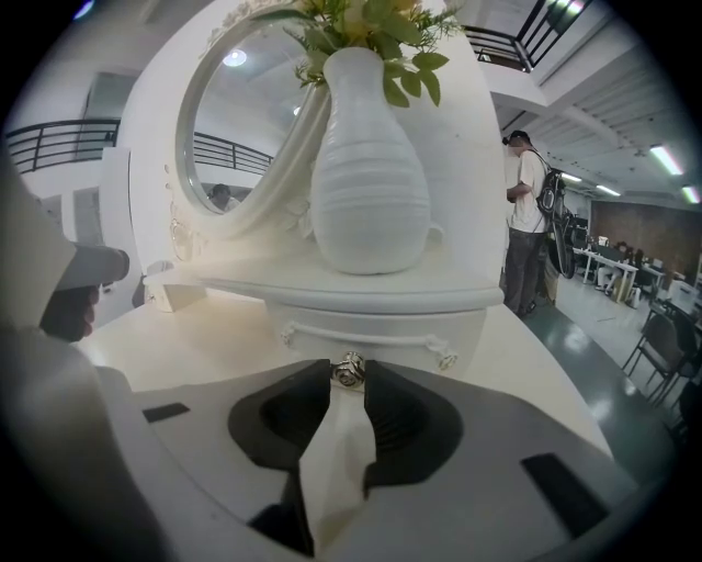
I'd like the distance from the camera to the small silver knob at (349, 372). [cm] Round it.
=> 10 centimetres
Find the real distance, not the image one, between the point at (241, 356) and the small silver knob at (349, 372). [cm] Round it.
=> 15 centimetres
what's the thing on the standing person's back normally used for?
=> carrying belongings
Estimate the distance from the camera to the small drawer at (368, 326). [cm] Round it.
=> 11 centimetres
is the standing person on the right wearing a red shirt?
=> No, the shirt is white.
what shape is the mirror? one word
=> oval
